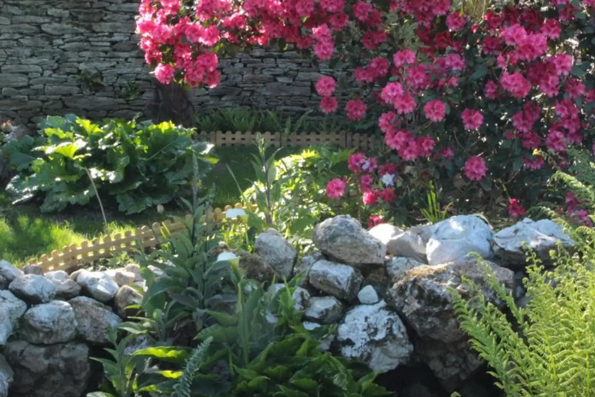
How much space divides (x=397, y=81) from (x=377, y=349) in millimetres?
1692

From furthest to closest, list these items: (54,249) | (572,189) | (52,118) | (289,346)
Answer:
(52,118)
(54,249)
(572,189)
(289,346)

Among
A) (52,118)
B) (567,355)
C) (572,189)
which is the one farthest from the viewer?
(52,118)

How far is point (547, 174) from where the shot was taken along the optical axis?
17.3ft

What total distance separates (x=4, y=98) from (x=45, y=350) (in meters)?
7.10

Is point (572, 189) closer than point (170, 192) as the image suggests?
Yes

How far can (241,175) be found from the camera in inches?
314

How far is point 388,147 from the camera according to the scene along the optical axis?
545 cm

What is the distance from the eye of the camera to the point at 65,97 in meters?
10.9

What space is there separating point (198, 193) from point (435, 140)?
2105mm

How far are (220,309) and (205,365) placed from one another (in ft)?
1.18

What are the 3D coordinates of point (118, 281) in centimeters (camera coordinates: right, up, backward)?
(-76, -35, -457)

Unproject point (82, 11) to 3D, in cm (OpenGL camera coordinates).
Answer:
(-216, 188, -1077)

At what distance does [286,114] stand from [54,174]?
432 centimetres

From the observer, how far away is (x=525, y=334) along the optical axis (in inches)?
143

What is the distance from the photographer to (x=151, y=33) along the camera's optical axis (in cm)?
575

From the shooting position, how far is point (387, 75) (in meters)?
5.55

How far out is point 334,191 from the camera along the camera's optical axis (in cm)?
540

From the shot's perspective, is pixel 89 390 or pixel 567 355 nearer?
pixel 567 355

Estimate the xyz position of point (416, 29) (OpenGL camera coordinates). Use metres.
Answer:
(0.60, 0.86, -5.49)

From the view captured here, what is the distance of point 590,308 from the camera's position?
2998mm

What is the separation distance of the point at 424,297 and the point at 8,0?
25.7 feet

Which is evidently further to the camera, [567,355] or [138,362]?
[138,362]
